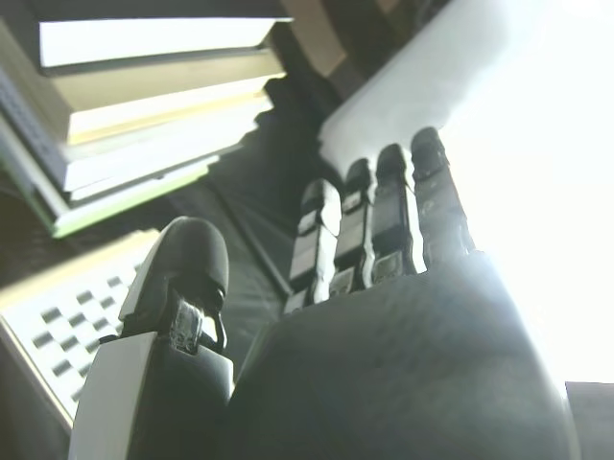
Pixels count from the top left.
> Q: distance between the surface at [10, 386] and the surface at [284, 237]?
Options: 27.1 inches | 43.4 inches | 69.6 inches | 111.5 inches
27.1 inches
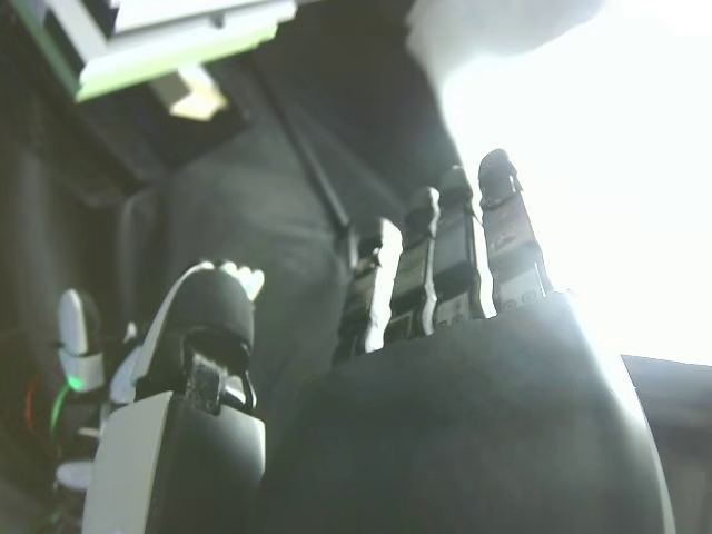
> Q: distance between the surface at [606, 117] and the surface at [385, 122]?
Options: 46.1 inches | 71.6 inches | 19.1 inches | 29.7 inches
19.1 inches
